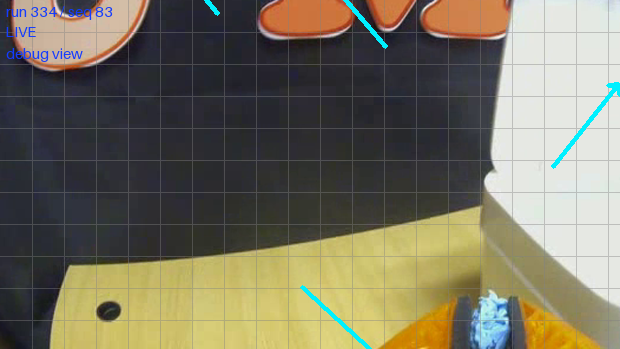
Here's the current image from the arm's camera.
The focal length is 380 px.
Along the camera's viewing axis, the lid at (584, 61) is 8.5 inches out.
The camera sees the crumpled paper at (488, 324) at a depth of 4.6 inches.
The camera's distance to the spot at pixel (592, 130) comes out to 9.8 inches.
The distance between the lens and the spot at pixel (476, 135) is 22.0 inches.
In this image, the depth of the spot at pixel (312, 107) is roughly 19.5 inches.
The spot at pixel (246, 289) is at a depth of 22.2 inches.
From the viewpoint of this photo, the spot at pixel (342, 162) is 21.7 inches away.
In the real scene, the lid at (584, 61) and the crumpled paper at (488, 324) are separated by 9.4 inches, point to point.
